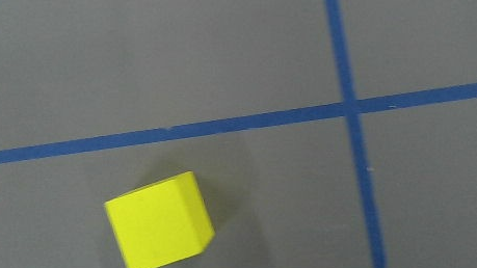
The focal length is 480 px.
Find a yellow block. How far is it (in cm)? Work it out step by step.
Position in the image: (159, 219)
Edges: (117, 239), (205, 208)
Apparent span = √((205 − 117)² + (239 − 208)²) = 93 px
Real span ≈ 5.9 cm
Depth = focal length × real span ÷ apparent span = 480 × 5.9 ÷ 93 = 30.5 cm
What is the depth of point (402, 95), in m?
0.34
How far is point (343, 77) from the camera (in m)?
0.34
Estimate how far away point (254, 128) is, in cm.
34.7
